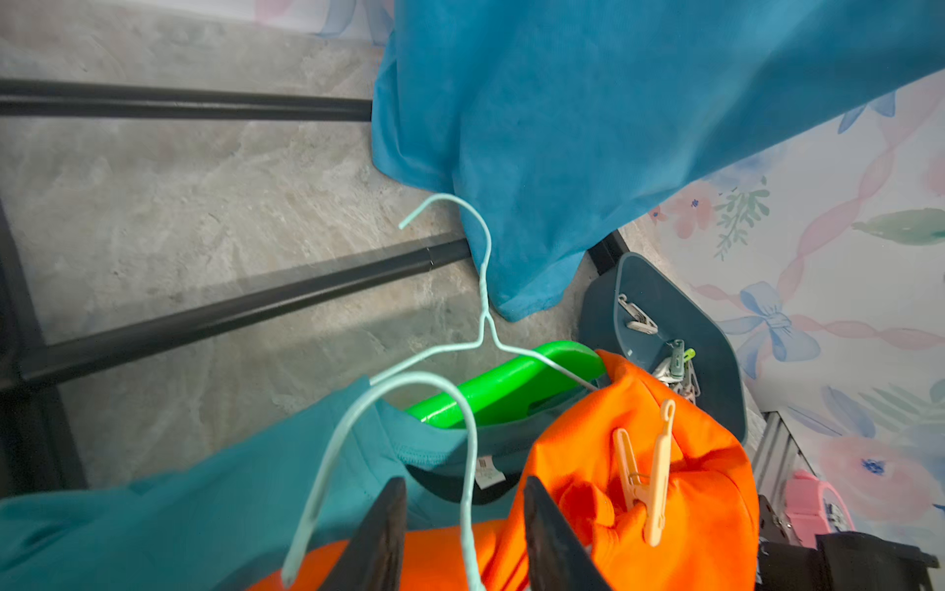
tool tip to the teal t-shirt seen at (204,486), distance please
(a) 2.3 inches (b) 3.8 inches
(b) 3.8 inches
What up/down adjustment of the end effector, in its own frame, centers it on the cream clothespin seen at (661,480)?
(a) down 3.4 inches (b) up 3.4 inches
(a) down 3.4 inches
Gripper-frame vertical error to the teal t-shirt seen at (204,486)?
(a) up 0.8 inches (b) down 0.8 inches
(b) down 0.8 inches
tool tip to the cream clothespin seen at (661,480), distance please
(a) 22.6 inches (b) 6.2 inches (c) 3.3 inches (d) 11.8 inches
(b) 6.2 inches
